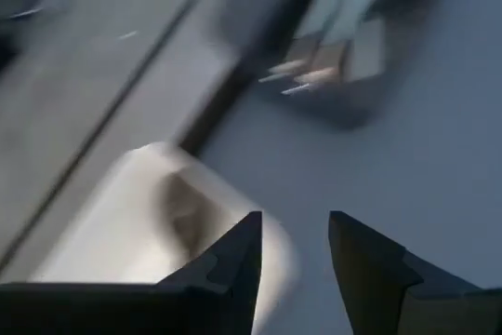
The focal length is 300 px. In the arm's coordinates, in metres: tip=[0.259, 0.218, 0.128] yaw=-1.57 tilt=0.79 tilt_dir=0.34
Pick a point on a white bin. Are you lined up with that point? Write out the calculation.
White bin: pixel (143, 232)
Going straight down, the gripper lands at: (335, 257)
Error right in the image ≈ -0.105 m
Error up in the image ≈ 0.011 m
Image right, in the arm's axes = (cos(yaw), sin(yaw)) = (cos(-1.57), sin(-1.57)) = (0.001, -1.000)
Image up, in the arm's axes = (-sin(yaw), cos(yaw)) = (1.000, 0.001)
Move = error right · image right + error up · image up = -0.105 · (0.001, -1.000) + 0.011 · (1.000, 0.001) = (0.011, 0.105) m
New position = tip + move = (0.259, 0.218) + (0.011, 0.105) = (0.270, 0.323) m
Length of the move = √(0.011² + 0.105²) = 0.106 m
Lined up (within 0.02 m)? 0.106 ≥ 0.02, so no
